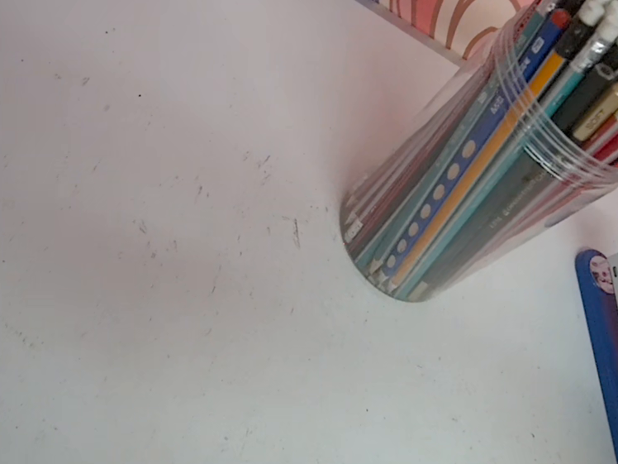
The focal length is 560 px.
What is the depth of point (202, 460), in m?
0.24
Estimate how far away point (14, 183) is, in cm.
25.8
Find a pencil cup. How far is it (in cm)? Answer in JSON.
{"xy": [487, 176], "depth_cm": 24.5}
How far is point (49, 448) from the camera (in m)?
0.22
